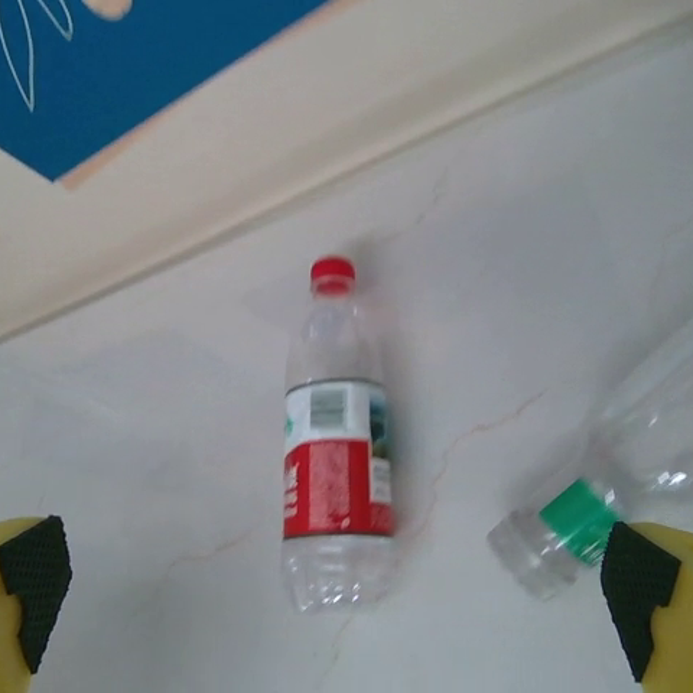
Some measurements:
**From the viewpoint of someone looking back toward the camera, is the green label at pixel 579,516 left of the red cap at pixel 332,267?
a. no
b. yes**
b.

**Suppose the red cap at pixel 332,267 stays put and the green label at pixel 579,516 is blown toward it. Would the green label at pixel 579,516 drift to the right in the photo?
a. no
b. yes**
a.

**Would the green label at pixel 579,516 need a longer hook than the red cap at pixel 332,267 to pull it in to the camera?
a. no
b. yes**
a.

